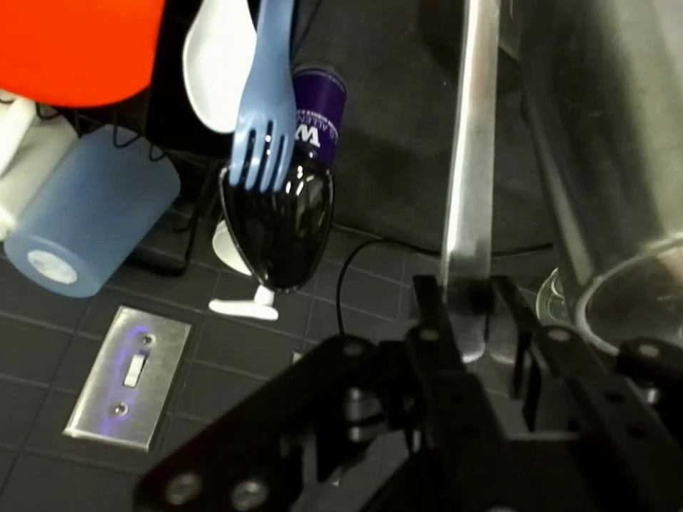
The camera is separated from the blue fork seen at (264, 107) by 23 centimetres.
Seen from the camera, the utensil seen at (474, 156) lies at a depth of 16 centimetres.
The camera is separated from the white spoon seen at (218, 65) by 23 centimetres.
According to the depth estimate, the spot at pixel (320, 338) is 53 centimetres from the camera.
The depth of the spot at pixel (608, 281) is 19 centimetres.
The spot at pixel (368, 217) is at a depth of 57 centimetres.
